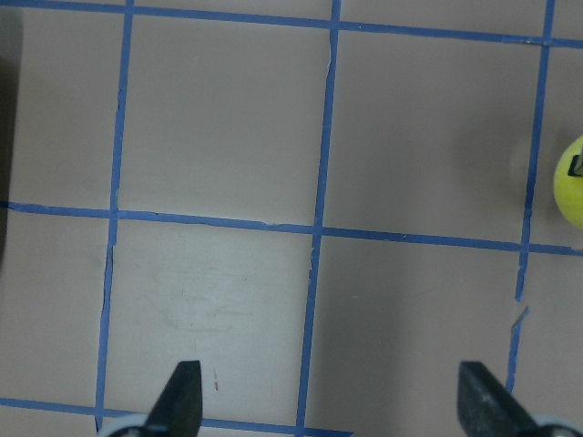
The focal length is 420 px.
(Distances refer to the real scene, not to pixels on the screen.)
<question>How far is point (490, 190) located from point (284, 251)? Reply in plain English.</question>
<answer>The straight-line distance between point (490, 190) and point (284, 251) is 24.9 centimetres.</answer>
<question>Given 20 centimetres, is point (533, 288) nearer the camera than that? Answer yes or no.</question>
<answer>no</answer>
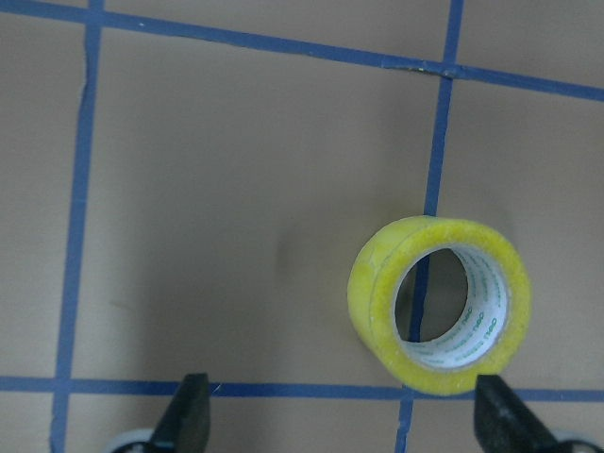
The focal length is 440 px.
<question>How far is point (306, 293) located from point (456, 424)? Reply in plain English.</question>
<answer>The straight-line distance between point (306, 293) and point (456, 424) is 15.8 centimetres.</answer>
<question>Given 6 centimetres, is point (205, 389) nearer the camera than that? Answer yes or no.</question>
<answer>no</answer>
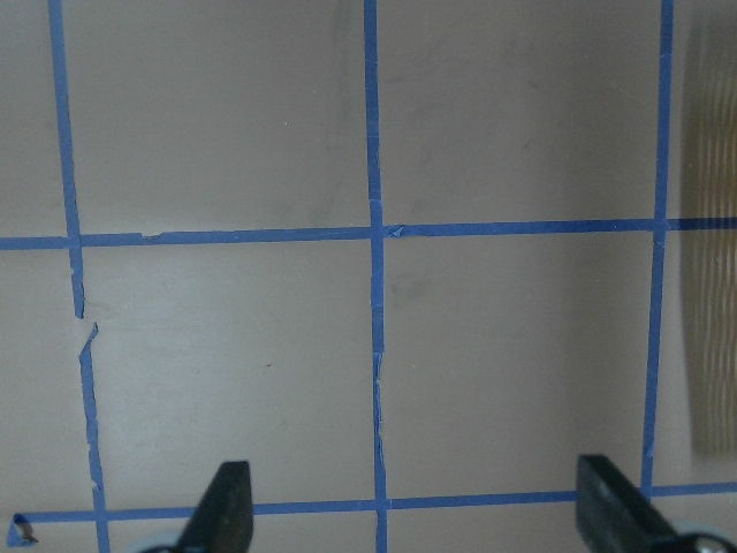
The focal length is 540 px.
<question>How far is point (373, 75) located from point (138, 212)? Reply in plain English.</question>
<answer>The straight-line distance between point (373, 75) and point (138, 212) is 21.8 centimetres.</answer>
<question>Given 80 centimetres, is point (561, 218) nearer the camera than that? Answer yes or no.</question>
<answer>yes</answer>
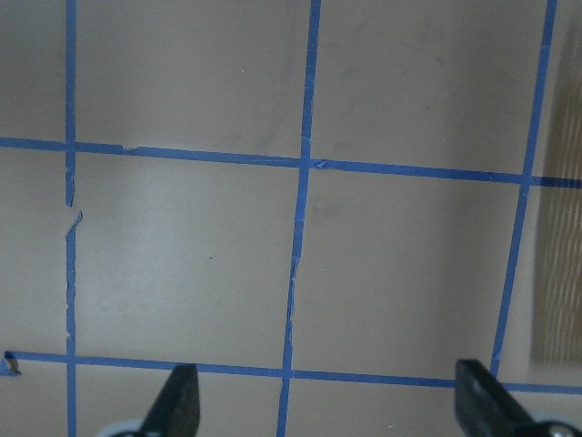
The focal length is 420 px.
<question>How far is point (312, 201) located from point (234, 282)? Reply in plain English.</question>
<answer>The straight-line distance between point (312, 201) and point (234, 282) is 12.4 centimetres.</answer>
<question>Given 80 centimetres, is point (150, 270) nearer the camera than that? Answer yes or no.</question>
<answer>yes</answer>
